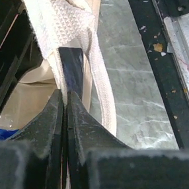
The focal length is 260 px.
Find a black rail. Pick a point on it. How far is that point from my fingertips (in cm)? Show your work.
Where the fingertips would meet: pixel (70, 97), depth: about 14.9 cm
Black rail: pixel (149, 30), depth: about 39.4 cm
Forward = object depth - fingertip depth = 39.4 - 14.9 = 24.5 cm
Right of the fingertips: about 12.1 cm
Down from the fingertips: about -7.1 cm
Distance = sqrt(forward^2 + right^2 + down^2) = sqrt(24.5^2 + 12.1^2 + (-7.1)^2) = 28.2 cm
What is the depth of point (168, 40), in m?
0.38
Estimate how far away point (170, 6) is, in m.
0.37
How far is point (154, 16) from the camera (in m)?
0.39
